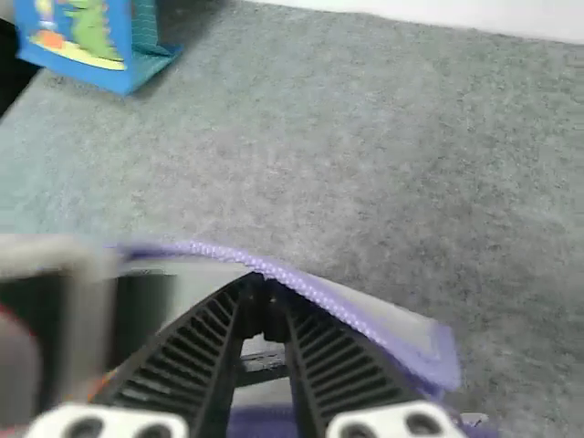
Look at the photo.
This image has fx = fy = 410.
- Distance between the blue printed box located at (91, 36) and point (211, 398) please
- The distance is about 46.6 cm.
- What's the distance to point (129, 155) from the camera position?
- 42.3 cm or so.
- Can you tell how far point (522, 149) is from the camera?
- I'd say 31.7 cm.
